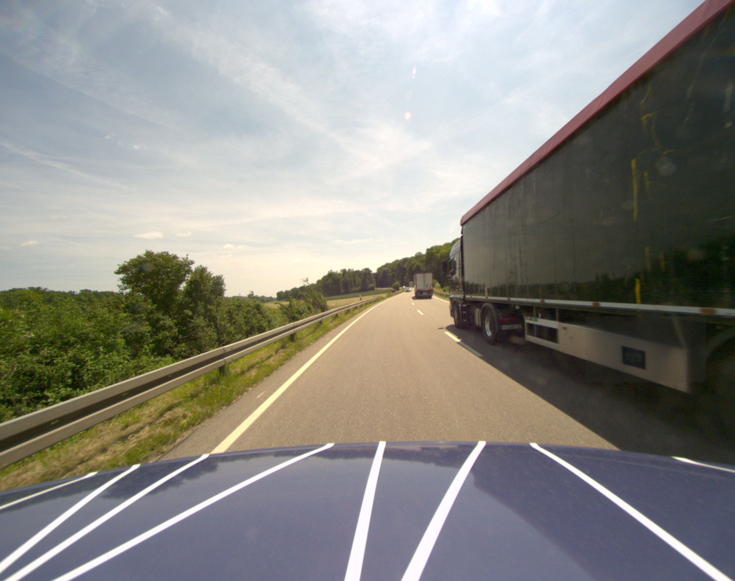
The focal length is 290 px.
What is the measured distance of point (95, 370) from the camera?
24.2 feet

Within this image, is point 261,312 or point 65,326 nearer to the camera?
point 65,326

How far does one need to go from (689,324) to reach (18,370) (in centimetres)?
1091

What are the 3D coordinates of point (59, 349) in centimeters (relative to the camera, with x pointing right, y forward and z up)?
(-772, 783, -149)

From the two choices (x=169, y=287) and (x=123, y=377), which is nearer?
(x=123, y=377)

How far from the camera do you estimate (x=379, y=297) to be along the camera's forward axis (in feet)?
145

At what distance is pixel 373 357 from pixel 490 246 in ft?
13.4

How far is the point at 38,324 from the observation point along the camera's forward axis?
28.1 feet

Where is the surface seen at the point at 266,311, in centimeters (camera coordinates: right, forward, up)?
(-607, 1819, -129)

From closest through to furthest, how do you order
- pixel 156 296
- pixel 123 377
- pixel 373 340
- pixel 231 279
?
pixel 123 377 → pixel 373 340 → pixel 156 296 → pixel 231 279

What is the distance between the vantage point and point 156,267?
1072 centimetres

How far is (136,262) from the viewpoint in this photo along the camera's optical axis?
494 inches

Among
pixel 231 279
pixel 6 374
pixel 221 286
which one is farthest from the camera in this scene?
pixel 231 279

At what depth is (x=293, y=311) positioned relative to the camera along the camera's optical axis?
79.5ft

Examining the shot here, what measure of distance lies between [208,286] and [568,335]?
13.6 m

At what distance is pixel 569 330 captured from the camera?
518cm

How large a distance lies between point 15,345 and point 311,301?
761 inches

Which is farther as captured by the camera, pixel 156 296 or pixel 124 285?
pixel 156 296

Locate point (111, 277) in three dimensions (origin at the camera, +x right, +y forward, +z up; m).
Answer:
(-8.83, 10.76, 0.45)

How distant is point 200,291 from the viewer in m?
12.9

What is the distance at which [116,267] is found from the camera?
1133 cm

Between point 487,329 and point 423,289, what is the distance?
34.6 metres

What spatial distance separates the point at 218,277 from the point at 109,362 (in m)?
6.89
